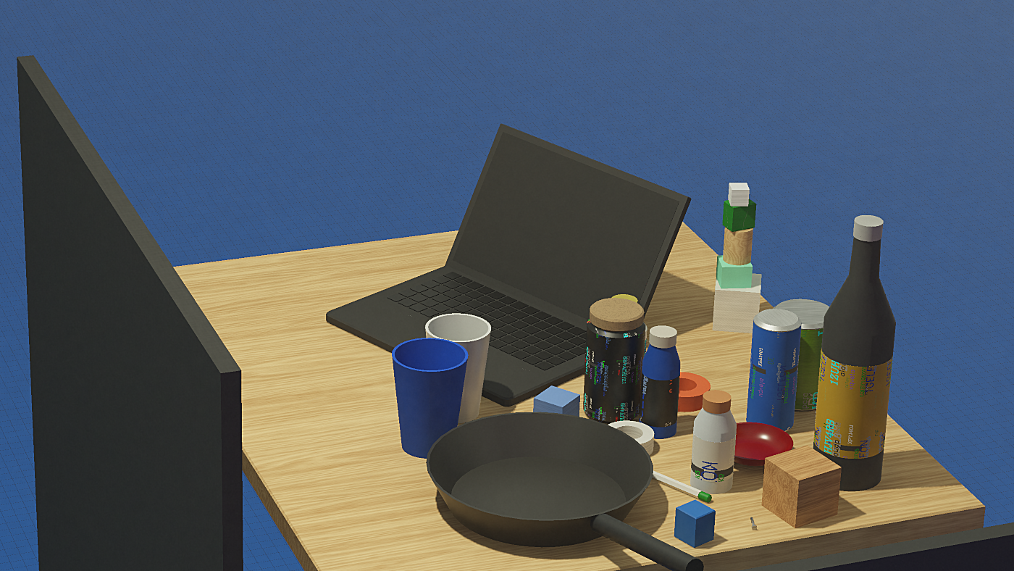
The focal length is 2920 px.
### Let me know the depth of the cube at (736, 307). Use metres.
approximately 3.48 meters

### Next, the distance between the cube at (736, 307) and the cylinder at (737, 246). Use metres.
approximately 0.07 meters

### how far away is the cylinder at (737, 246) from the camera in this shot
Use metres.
approximately 3.46 meters

